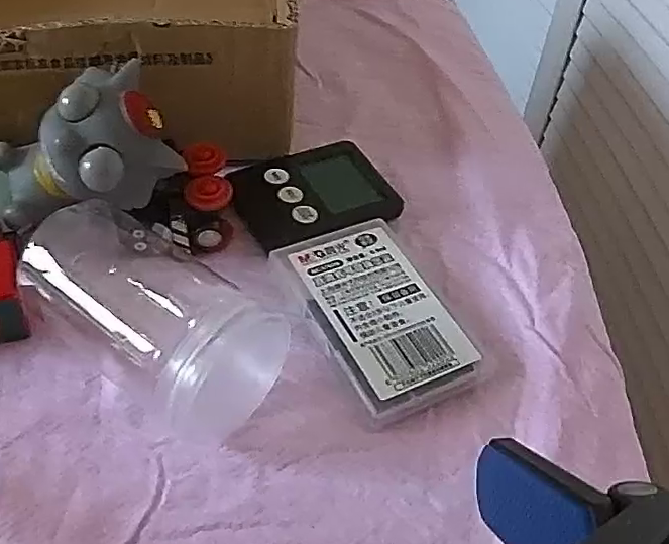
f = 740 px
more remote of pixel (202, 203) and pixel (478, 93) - Pixel (478, 93)
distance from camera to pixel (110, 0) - 435 millimeters
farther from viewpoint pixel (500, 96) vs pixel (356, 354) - Pixel (500, 96)
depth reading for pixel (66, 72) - 304 millimeters
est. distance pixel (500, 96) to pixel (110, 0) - 246 millimeters
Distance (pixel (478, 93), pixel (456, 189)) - 89 millimeters
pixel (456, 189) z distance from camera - 360 millimeters
